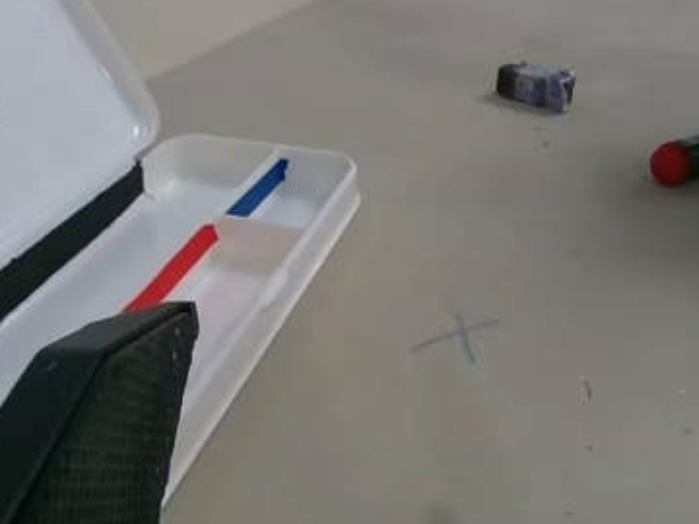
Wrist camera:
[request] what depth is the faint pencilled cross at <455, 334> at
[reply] 23.8 cm
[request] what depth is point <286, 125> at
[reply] 37.2 cm
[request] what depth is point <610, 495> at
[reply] 18.6 cm
